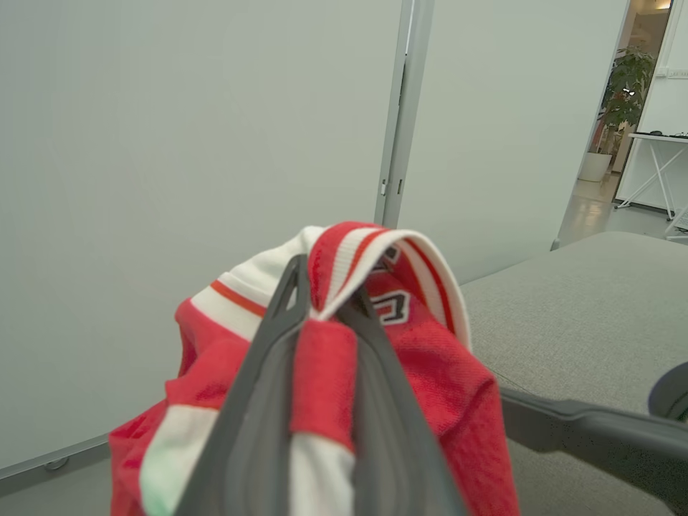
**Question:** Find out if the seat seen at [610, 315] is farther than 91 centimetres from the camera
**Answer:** No

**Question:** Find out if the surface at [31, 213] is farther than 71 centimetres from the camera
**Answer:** No

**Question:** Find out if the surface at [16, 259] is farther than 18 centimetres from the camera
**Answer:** Yes

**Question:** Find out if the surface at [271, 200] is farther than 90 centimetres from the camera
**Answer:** No

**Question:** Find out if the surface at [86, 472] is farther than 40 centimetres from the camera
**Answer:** Yes

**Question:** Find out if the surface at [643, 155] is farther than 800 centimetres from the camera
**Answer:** No

